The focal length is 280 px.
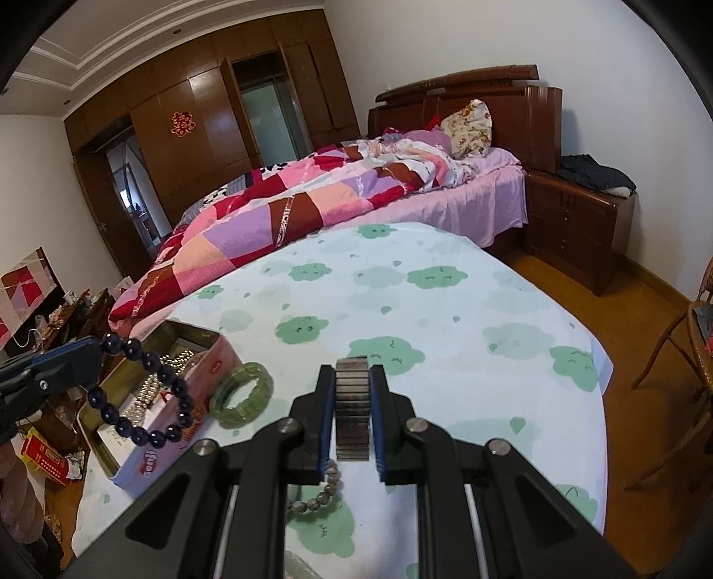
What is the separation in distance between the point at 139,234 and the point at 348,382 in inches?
178.07

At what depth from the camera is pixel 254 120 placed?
3.098 metres

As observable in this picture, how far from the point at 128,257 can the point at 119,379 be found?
12.220ft

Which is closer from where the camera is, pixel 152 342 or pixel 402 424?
pixel 402 424

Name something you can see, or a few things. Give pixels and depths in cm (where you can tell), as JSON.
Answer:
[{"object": "wicker chair", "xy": [686, 356]}, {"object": "brown bead bracelet", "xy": [321, 497]}, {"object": "nightstand", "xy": [579, 214]}, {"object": "bed", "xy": [357, 192], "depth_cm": 101.0}, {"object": "open tin", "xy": [178, 450]}, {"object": "metal watch band", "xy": [352, 410]}]

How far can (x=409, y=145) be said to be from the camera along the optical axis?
1.192m

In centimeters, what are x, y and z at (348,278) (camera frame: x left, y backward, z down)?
(-0.1, -36.0, -3.4)

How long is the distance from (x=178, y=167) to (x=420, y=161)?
9.362 feet

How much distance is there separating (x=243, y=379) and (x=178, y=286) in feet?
2.425

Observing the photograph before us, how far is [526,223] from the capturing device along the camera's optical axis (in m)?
1.170

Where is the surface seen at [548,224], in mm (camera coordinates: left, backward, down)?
(-982, -1034, -392)

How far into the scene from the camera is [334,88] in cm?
264.9

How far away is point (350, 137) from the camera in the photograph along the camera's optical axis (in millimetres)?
3073

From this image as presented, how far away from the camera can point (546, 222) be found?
3.433 ft

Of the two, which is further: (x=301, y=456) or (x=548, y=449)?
(x=548, y=449)

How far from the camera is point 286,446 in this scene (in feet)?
0.235

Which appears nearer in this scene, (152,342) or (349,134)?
(152,342)

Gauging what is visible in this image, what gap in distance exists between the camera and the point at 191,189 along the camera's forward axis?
266.0cm
